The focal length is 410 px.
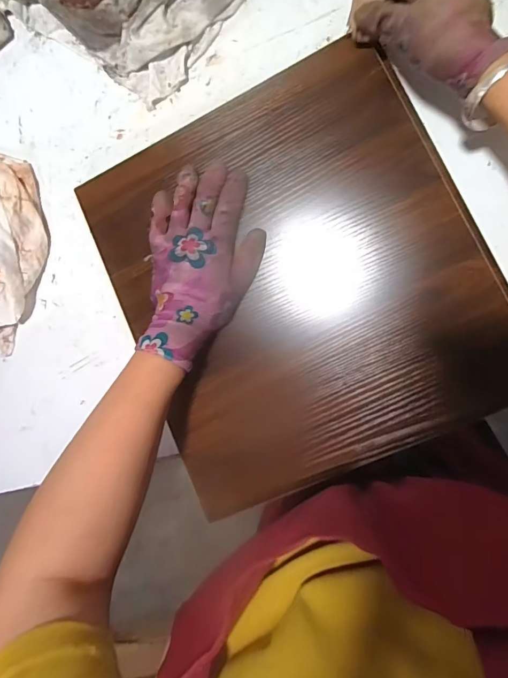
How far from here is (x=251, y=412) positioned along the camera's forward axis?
0.419 metres

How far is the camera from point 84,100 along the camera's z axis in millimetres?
452

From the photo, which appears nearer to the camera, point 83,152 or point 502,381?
point 502,381

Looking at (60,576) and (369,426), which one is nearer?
(60,576)

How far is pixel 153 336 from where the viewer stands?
38.2cm

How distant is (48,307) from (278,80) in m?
0.363

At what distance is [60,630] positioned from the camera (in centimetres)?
28.0

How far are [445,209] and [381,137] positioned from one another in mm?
91

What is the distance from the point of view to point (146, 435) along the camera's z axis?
0.359 metres

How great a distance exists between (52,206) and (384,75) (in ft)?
1.292

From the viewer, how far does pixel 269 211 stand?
391 millimetres

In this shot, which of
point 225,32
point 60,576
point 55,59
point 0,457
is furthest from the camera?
point 0,457

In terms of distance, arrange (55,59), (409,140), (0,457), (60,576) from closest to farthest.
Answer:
(60,576), (409,140), (55,59), (0,457)

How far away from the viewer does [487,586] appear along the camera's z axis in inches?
8.29

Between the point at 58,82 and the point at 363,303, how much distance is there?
43.5cm

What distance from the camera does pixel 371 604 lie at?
0.247m

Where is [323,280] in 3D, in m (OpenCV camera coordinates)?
(0.070, -0.063, 0.398)

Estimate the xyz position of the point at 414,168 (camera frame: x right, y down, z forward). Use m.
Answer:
(0.150, -0.160, 0.353)

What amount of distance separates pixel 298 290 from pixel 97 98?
326 millimetres

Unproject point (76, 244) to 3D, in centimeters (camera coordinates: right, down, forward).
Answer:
(-20.2, -11.5, 47.7)

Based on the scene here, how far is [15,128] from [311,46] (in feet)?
1.189

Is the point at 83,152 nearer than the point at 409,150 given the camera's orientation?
No

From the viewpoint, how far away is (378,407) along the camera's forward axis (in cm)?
39.2
